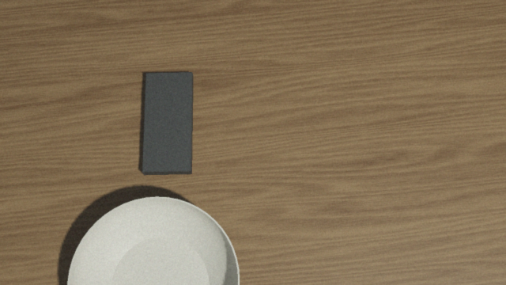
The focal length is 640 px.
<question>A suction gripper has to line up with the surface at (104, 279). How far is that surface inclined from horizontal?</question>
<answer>32 deg.</answer>
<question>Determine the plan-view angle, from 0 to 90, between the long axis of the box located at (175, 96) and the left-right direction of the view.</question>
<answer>89 deg.</answer>
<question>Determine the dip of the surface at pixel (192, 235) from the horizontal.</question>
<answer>35 deg.</answer>
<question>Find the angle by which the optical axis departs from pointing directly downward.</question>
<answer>18 deg.</answer>
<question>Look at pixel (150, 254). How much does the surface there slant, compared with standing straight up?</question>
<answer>90 deg.</answer>
